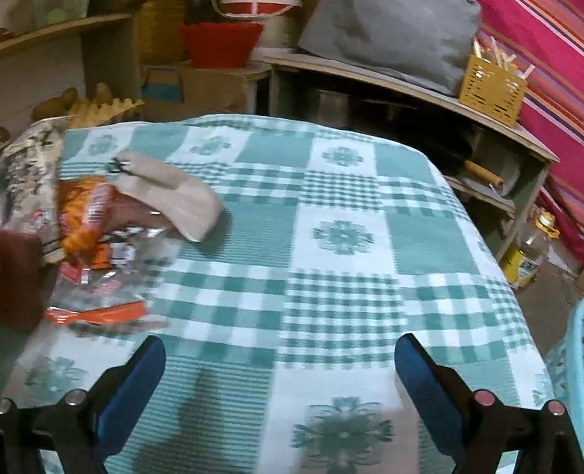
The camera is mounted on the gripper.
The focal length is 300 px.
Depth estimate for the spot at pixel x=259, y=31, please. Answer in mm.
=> Looks like 642 mm.
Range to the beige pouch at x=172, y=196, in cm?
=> The depth is 19.5 cm.
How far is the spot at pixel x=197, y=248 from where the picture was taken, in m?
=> 0.209 m or so.
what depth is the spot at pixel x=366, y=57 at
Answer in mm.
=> It's roughly 677 mm from the lens.
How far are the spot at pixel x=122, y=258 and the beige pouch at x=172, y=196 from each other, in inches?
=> Close to 2.3 in.
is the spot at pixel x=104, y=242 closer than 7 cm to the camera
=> no
